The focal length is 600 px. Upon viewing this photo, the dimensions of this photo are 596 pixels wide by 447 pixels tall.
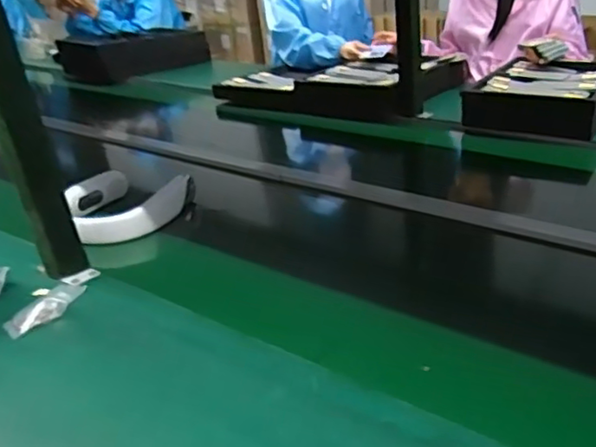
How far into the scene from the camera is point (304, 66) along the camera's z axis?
1982 millimetres

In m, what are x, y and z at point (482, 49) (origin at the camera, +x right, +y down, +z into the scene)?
(0.581, -0.544, 1.824)

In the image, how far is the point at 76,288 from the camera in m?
0.827

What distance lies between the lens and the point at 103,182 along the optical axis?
1138mm

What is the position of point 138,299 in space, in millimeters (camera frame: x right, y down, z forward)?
(-201, 100, 810)

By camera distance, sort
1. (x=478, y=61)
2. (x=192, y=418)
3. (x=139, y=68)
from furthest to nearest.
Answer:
(x=139, y=68) → (x=478, y=61) → (x=192, y=418)

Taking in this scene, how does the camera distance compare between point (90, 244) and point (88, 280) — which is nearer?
point (88, 280)

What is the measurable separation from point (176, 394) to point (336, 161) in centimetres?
180.9

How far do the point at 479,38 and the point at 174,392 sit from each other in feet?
5.169

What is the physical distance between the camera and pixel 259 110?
1782 mm

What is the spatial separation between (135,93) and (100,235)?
157.7cm

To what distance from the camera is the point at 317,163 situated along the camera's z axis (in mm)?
2387

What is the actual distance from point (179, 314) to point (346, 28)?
1.625 m

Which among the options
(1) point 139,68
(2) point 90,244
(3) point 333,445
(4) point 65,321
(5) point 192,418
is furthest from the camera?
(1) point 139,68

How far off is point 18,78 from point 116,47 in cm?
154.6

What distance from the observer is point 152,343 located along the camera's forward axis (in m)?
0.715

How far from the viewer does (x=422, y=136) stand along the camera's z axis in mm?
1483

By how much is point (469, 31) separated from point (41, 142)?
1.442 meters

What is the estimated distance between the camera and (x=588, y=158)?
1272mm

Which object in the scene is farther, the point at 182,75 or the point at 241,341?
the point at 182,75

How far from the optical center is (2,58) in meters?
0.769

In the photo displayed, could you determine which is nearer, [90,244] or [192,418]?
[192,418]

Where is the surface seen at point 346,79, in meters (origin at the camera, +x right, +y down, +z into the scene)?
(0.142, -0.398, 1.671)
